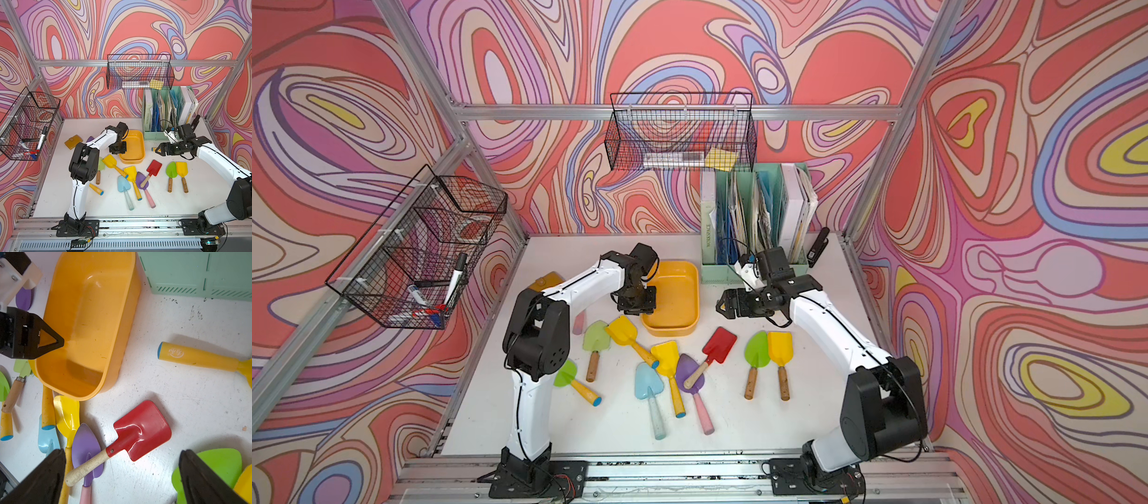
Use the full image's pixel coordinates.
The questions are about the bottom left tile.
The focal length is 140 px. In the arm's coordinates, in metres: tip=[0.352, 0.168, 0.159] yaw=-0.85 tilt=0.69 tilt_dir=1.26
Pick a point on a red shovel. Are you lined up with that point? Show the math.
Red shovel: pixel (142, 429)
Where the gripper would land if lowered straight down: (160, 423)
Offset right in the image ~ -0.030 m
Offset up in the image ~ -0.012 m
Image right, in the arm's axes = (cos(yaw), sin(yaw)) = (cos(-0.85), sin(-0.85)) = (0.660, -0.751)
Image up, in the arm's axes = (-sin(yaw), cos(yaw)) = (0.751, 0.660)
Move = offset right * image right + offset up * image up = -0.030 * (0.660, -0.751) + (-0.012) * (0.751, 0.660) = (-0.029, 0.015) m
New position = tip + move = (0.352, 0.168) + (-0.029, 0.015) = (0.323, 0.183) m
Distance to move = sqrt((-0.029)**2 + 0.015**2) = 0.033 m
Lined up (within 0.02 m)? 0.033 >= 0.02, so no
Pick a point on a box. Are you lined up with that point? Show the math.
Box: pixel (127, 328)
Where the gripper would land if lowered straight down: (160, 423)
Offset right in the image ~ -0.050 m
Offset up in the image ~ 0.143 m
Image right, in the arm's axes = (cos(yaw), sin(yaw)) = (cos(-0.85), sin(-0.85)) = (0.660, -0.751)
Image up, in the arm's axes = (-sin(yaw), cos(yaw)) = (0.751, 0.660)
Move = offset right * image right + offset up * image up = -0.050 * (0.660, -0.751) + 0.143 * (0.751, 0.660) = (0.074, 0.132) m
New position = tip + move = (0.352, 0.168) + (0.074, 0.132) = (0.426, 0.300) m
Distance to move = sqrt(0.074**2 + 0.132**2) = 0.151 m
Lined up (within 0.02 m)? 0.151 >= 0.02, so no
